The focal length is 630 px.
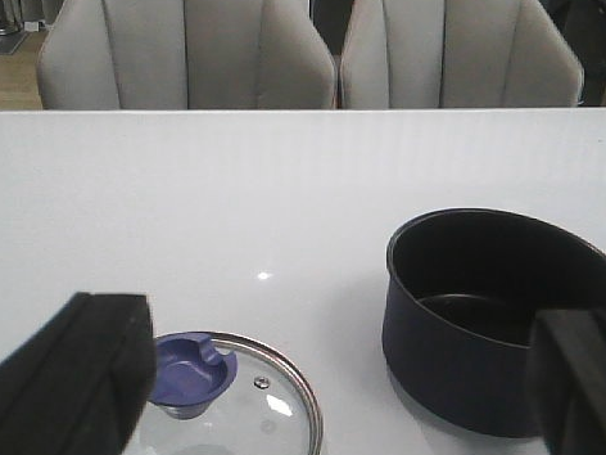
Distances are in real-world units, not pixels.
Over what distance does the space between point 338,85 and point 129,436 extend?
1.06m

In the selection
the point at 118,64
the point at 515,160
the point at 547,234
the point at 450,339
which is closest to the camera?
the point at 450,339

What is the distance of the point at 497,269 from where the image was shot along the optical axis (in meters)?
0.53

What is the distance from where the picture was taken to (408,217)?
0.68 m

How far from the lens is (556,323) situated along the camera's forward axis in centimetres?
9.8

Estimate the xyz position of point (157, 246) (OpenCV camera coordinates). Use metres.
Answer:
(-0.136, 0.017, 0.604)

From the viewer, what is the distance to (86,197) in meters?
0.68

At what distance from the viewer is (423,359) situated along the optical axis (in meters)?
0.42

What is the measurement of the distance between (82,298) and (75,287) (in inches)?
18.59

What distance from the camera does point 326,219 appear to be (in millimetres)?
663

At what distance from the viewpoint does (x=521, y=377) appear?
383mm

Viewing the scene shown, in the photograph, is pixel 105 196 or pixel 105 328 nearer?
pixel 105 328

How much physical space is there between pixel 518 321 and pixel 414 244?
0.11 m

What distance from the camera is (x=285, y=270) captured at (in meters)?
0.58

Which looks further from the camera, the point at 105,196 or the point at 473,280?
the point at 105,196

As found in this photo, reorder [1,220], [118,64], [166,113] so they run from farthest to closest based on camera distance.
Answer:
[118,64] > [166,113] > [1,220]

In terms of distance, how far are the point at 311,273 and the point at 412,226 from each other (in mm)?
124

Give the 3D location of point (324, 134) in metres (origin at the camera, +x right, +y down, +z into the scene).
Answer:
(0.029, -0.128, 0.858)

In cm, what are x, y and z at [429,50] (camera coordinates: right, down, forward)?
(24.9, -34.8, 121.7)

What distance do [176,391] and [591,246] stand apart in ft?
1.03

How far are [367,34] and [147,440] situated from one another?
89.6 cm

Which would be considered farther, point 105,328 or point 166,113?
point 166,113

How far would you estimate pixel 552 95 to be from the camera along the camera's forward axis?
3.835ft
